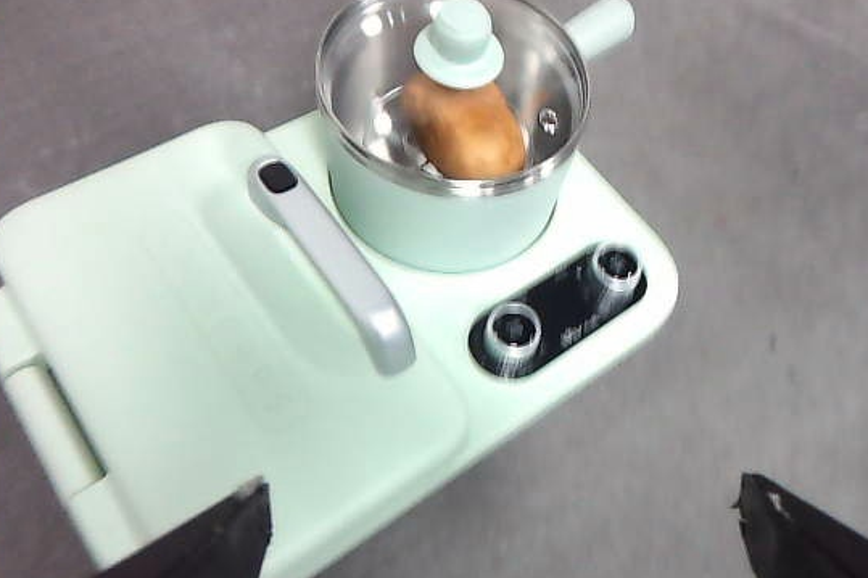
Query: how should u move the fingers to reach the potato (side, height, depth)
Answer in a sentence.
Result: The end effector reaches the potato with its fingertips after moving 2.3 cm to the left, 3.1 cm up and 32.1 cm forward.
